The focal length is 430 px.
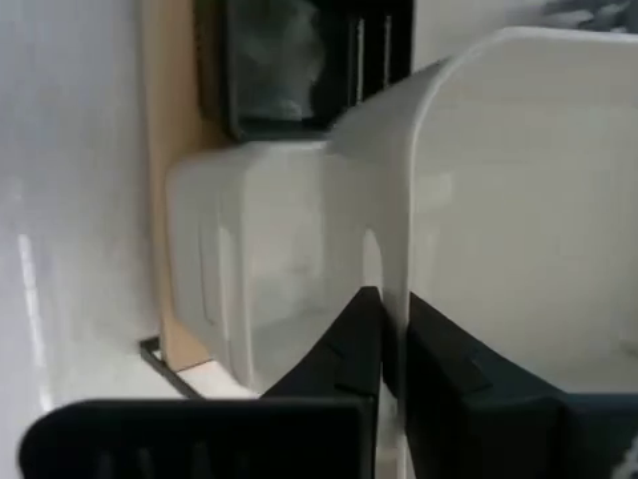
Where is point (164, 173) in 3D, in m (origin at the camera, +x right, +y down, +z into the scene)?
(-0.107, -0.046, 0.312)

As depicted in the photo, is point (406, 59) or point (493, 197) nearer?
point (493, 197)

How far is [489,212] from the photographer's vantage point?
171 mm

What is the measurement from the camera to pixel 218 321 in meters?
0.268

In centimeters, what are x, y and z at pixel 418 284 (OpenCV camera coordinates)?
(4.0, 1.8, 17.2)

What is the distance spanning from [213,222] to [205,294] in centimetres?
5.0

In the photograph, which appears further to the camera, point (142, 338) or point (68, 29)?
point (142, 338)

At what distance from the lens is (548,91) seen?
0.477 ft

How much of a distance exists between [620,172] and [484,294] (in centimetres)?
8.0

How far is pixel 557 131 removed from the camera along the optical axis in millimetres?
165

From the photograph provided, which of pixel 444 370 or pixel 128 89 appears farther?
pixel 128 89

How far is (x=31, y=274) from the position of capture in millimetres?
299

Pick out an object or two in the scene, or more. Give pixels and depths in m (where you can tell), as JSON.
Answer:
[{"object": "shelved white basket", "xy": [262, 253]}, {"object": "basket wall", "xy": [568, 200], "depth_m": 0.176}]

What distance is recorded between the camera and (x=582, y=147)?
17.1 centimetres

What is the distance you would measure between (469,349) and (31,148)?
30.4 centimetres

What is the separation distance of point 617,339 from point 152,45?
32.8 centimetres

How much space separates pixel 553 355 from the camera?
189 millimetres

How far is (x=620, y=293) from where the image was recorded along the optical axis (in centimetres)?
19.1
